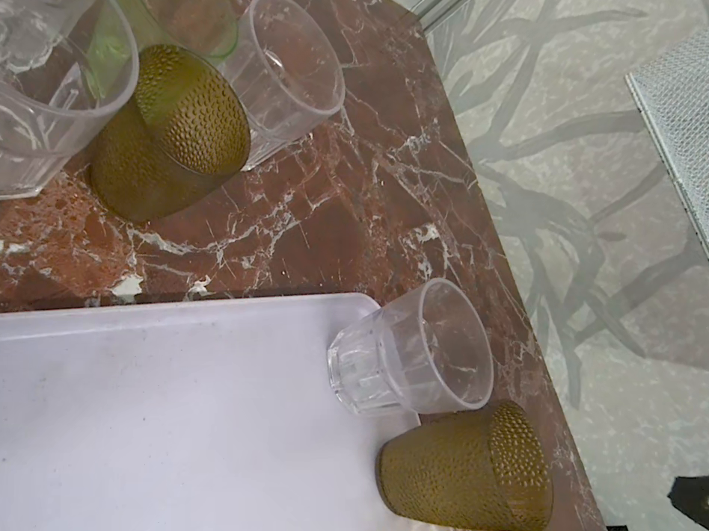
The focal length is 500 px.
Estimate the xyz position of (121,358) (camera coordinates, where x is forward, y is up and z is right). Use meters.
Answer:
(0.253, -0.048, -0.128)

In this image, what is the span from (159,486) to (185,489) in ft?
0.053

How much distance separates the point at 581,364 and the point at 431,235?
0.300 m

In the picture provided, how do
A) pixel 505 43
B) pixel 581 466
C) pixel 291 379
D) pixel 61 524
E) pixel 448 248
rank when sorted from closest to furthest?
pixel 61 524 < pixel 291 379 < pixel 448 248 < pixel 581 466 < pixel 505 43

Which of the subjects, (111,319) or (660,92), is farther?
(660,92)

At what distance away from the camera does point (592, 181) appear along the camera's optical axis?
2.387 feet

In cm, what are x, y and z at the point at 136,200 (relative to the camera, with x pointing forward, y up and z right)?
(26.5, 3.4, -12.2)

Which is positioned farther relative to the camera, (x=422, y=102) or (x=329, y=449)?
(x=422, y=102)

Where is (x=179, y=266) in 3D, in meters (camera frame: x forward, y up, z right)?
(0.310, -0.001, -0.114)

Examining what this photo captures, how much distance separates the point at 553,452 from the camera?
0.626 metres

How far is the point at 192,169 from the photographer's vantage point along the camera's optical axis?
0.792 feet

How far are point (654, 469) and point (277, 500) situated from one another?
572 mm

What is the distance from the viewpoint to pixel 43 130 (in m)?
0.190

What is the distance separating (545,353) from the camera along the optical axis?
0.758 metres

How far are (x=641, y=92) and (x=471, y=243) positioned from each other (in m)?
0.215

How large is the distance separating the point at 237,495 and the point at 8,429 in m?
0.132

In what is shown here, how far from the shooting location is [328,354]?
38.3 centimetres

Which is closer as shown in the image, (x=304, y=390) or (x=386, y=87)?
(x=304, y=390)

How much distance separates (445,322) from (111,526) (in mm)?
262

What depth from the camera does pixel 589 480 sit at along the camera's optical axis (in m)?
0.677

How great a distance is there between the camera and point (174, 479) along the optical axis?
0.833 ft

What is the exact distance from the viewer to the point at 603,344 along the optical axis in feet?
2.365

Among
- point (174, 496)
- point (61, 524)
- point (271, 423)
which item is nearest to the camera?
point (61, 524)
